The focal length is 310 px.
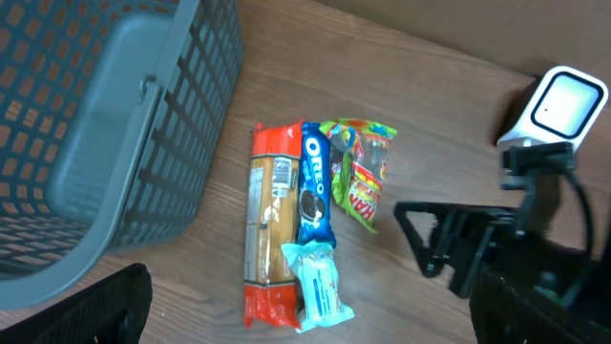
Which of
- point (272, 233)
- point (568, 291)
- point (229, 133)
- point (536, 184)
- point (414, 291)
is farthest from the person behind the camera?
point (229, 133)

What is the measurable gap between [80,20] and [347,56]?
423 millimetres

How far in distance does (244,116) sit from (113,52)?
10.13 inches

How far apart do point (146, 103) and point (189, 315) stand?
0.35m

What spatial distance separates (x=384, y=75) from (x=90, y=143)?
503 mm

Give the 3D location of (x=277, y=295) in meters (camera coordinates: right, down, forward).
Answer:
(-0.039, 0.164, 0.414)

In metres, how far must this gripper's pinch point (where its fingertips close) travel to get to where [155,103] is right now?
0.20

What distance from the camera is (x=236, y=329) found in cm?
44.8

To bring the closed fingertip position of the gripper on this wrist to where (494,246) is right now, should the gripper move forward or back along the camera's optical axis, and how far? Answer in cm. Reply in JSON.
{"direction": "forward", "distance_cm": 13.5}

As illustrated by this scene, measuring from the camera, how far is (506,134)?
47.6cm

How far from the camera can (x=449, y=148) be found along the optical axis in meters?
0.51

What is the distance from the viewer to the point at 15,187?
417 mm

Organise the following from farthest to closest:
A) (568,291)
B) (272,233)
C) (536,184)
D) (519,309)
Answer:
1. (272,233)
2. (536,184)
3. (568,291)
4. (519,309)

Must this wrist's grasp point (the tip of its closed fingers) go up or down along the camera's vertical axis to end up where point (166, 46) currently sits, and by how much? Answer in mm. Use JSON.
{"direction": "up", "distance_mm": 138}

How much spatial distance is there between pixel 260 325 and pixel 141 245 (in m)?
0.22

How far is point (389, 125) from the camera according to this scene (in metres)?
0.52

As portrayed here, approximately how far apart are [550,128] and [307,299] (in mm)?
424

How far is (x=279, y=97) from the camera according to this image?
531 millimetres

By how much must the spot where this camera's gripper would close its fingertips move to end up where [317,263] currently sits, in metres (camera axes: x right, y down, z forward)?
(0.016, 0.089, 0.327)

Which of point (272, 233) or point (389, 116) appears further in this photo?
point (389, 116)

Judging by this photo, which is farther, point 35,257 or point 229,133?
point 229,133

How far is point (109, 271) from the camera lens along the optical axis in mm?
468

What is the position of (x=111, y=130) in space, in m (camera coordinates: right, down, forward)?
(-0.322, -0.069, 0.508)

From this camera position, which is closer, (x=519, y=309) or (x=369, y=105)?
(x=519, y=309)

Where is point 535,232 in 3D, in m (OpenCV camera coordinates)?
(0.175, 0.046, 0.235)

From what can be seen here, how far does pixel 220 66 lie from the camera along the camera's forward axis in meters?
0.39

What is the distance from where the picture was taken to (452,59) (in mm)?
546
